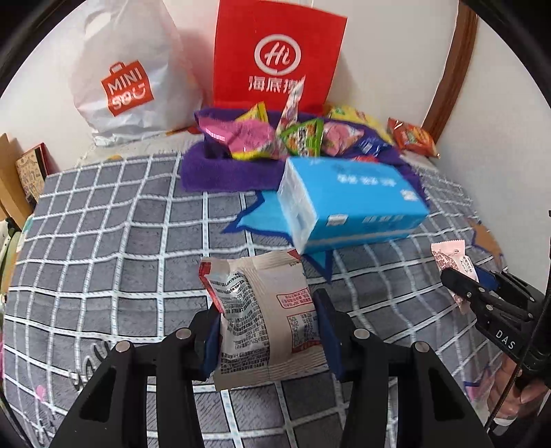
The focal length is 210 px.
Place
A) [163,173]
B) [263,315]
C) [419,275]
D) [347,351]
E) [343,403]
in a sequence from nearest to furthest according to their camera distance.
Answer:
[347,351] → [263,315] → [343,403] → [419,275] → [163,173]

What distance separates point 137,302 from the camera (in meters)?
0.14

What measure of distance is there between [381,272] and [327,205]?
0.10m

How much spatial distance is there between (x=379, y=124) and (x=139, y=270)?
59.1 centimetres

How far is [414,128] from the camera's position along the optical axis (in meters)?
0.48

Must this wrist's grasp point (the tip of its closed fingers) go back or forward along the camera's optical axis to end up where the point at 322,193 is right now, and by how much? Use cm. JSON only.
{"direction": "forward", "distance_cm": 4.1}

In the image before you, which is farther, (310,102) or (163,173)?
(310,102)

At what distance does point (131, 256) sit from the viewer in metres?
0.17

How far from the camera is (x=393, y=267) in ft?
0.67

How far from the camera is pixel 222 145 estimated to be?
225mm

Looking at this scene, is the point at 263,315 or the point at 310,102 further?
the point at 310,102

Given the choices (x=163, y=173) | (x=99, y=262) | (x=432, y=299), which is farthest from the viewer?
(x=163, y=173)

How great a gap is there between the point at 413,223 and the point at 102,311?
326 mm

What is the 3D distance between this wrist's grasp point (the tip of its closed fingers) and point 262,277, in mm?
27

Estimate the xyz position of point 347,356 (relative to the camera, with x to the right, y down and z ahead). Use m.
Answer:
(0.027, 0.042, 0.065)

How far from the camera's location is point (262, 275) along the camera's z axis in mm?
109

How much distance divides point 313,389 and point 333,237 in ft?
0.42

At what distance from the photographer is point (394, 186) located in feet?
0.66

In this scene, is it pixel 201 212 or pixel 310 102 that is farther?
pixel 310 102

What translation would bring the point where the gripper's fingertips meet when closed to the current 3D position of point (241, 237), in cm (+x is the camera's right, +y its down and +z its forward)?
(-2.9, -3.6, 7.0)

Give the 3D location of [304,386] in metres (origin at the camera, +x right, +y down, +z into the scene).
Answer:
(0.023, 0.105, 0.123)

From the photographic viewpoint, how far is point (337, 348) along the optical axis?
0.225 ft

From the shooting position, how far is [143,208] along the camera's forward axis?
20.3cm

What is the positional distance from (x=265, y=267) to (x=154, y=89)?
34.9 centimetres

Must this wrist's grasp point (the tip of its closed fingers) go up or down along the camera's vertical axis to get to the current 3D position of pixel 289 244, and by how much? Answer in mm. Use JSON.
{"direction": "up", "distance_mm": 30}

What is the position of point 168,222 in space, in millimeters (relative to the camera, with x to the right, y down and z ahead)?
(-107, -17, 201)

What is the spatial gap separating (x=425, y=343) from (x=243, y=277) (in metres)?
0.09
